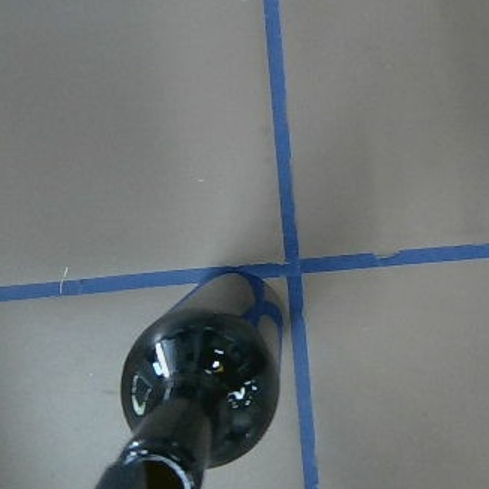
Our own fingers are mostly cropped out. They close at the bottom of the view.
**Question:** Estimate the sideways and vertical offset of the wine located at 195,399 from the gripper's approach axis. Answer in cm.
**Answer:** left by 5.4 centimeters, down by 2.4 centimeters

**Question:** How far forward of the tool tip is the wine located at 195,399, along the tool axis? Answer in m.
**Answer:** 0.112 meters

